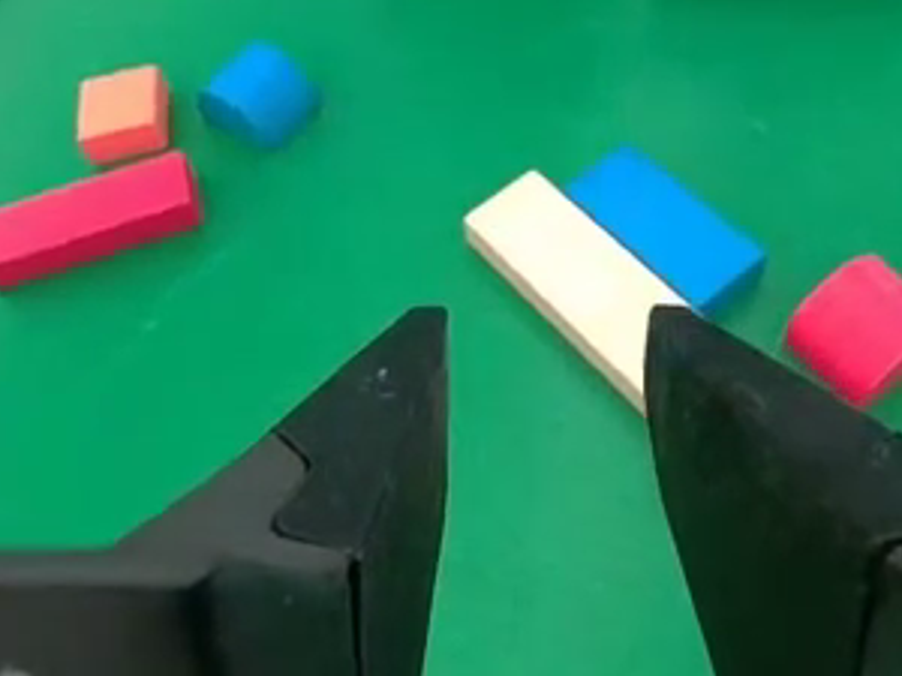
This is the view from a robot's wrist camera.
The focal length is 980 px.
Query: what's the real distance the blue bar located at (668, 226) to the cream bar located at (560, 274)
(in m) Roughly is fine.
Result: 0.04 metres.
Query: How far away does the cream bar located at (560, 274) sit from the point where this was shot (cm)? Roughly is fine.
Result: 29 centimetres.
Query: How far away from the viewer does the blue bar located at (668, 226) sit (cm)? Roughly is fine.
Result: 30 centimetres.
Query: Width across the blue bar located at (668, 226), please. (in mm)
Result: 27 millimetres.
